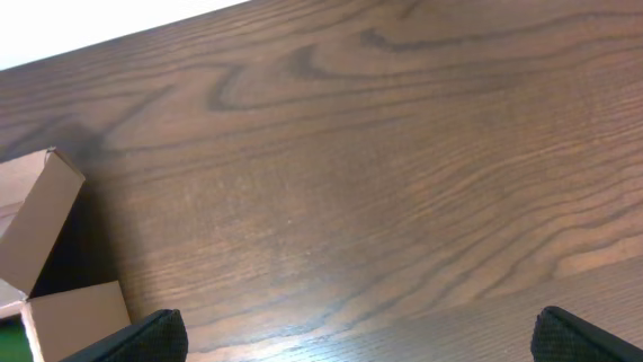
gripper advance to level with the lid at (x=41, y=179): 8 inches
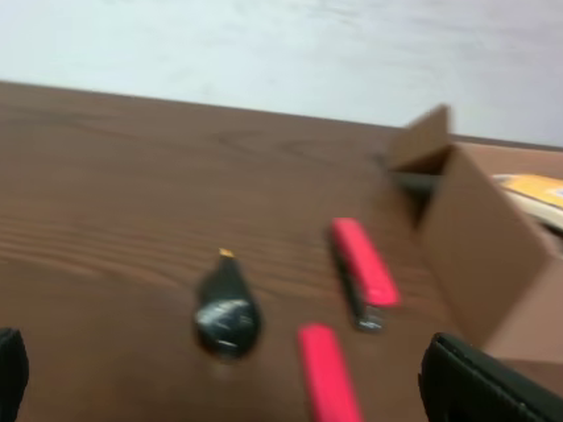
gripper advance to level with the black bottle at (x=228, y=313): 6 inches
